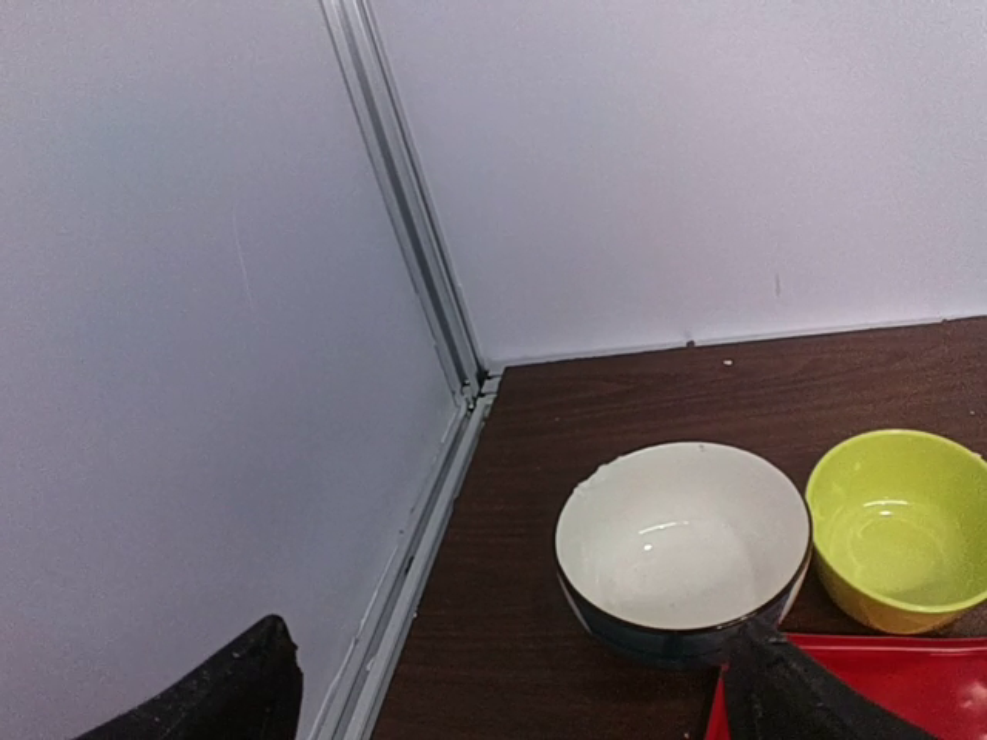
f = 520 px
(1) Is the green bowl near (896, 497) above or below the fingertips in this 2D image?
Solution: Above.
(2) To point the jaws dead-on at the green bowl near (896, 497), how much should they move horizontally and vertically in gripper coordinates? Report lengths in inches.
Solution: Right: 8.5 in, down: 2.5 in.
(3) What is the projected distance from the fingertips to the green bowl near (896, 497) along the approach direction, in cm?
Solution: 12.2 cm.
